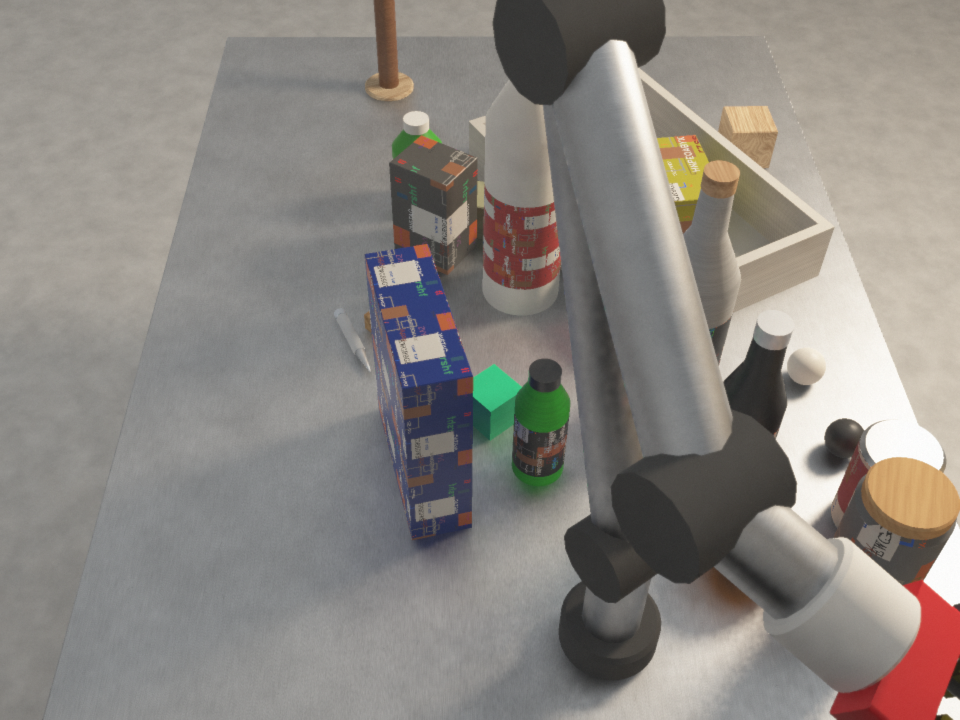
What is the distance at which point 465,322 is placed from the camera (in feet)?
3.883

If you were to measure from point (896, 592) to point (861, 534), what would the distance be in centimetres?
33.7

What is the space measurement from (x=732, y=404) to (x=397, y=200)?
48.0 centimetres

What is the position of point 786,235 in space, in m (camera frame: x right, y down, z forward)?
(0.363, -0.148, 1.248)

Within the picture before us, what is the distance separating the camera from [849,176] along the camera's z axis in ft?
8.975

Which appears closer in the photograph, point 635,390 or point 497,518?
point 635,390

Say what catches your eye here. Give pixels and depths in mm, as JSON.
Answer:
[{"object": "box", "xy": [435, 201], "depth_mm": 1166}, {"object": "jar", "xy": [902, 516], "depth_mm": 828}]

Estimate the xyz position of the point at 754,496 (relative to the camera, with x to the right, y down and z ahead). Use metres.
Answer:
(0.138, 0.068, 0.528)

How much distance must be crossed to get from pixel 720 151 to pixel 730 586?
0.582m

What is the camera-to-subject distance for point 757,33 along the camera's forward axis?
322.2 cm

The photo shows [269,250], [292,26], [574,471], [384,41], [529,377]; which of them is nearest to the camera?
[529,377]

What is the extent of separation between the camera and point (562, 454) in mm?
1012

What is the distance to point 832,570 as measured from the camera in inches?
20.99

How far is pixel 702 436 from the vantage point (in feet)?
1.746

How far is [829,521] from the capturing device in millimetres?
1005

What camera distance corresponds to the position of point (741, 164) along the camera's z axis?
127.4 centimetres

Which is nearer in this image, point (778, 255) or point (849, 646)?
point (849, 646)

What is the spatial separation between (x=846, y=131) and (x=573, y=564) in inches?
93.78
